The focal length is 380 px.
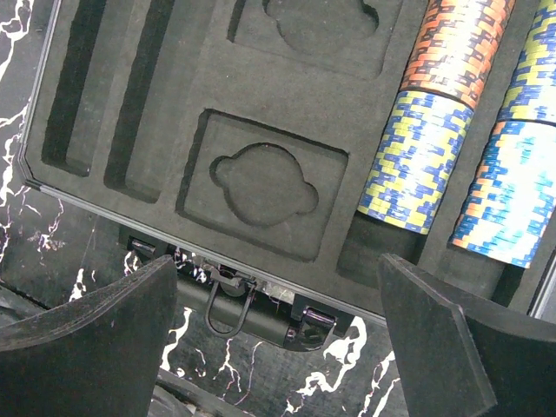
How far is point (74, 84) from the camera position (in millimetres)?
258

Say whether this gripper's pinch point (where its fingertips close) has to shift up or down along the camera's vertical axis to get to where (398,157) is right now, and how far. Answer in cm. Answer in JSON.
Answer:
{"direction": "up", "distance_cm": 4.6}

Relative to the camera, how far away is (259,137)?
0.228 metres

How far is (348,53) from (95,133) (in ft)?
0.587

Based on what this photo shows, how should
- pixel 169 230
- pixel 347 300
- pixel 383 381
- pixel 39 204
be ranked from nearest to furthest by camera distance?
pixel 347 300 < pixel 169 230 < pixel 383 381 < pixel 39 204

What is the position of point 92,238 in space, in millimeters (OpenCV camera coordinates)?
(-151, 24, 307)

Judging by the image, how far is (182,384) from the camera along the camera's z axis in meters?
0.296

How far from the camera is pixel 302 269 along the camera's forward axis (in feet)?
0.705

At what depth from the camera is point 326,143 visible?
208 millimetres

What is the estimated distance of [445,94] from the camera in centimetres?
18.0

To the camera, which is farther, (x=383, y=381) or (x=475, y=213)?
(x=383, y=381)

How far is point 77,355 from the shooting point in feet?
0.249

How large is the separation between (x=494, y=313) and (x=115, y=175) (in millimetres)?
233

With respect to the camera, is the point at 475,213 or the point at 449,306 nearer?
the point at 449,306

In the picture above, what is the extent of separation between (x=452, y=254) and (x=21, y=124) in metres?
0.346

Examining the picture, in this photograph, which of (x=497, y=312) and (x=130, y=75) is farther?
(x=130, y=75)

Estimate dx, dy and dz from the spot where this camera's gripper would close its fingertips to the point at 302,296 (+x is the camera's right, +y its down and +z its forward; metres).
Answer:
(0.014, 0.031, 0.070)

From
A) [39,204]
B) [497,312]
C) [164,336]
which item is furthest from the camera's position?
[39,204]

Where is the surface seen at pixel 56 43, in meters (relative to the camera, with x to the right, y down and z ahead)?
(-0.143, -0.107, 0.244)

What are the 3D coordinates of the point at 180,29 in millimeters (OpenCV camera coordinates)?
(-64, -117, 246)

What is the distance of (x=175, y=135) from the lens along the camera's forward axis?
0.823 feet

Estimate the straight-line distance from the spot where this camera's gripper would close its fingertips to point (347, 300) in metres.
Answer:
0.079

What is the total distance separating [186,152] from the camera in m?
0.227

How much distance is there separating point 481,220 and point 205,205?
0.513 ft

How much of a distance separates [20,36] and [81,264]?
19.5 centimetres

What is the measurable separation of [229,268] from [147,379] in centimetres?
11.6

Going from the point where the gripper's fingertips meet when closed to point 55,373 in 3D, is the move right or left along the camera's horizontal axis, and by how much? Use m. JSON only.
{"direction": "left", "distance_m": 0.041}
